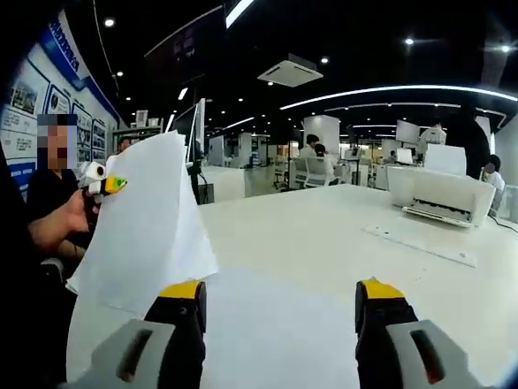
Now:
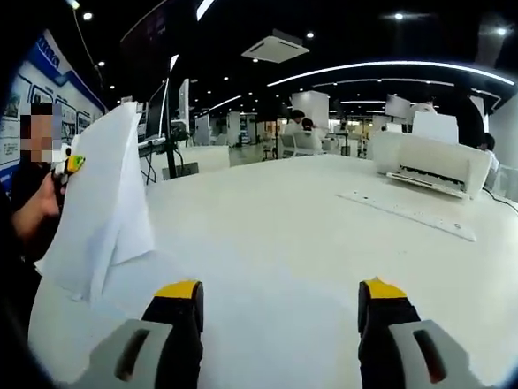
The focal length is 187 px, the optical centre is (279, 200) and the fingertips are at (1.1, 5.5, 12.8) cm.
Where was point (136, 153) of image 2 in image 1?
[187, 184]
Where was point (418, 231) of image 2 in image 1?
[429, 261]
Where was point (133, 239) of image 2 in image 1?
[187, 264]
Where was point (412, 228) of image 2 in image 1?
[424, 259]
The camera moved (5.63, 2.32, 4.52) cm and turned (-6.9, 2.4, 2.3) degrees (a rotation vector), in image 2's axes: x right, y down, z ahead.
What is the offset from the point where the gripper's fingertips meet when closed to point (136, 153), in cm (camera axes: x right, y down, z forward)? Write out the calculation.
Same point in image 1: (187, 184)
Lens distortion: too large to triangulate
Depth ≈ 19.5 cm
Right of the camera ≈ -19.7 cm
Down from the camera ≈ -6.5 cm
Offset = (right, down, depth) - fingertips = (-19.7, -6.5, 19.5) - (1.1, 5.5, 12.8) = (-20.8, -12.0, 6.7) cm
Between the fingers? no
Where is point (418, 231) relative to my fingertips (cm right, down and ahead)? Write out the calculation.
Same point in image 1: (429, 261)
Lens distortion: too large to triangulate
Depth ≈ 22.2 cm
Right of the camera ≈ 20.9 cm
Down from the camera ≈ 4.6 cm
Offset = (right, down, depth) - fingertips = (20.9, 4.6, 22.2) - (1.1, 5.5, 12.8) = (19.8, -0.9, 9.4) cm
Between the fingers? no
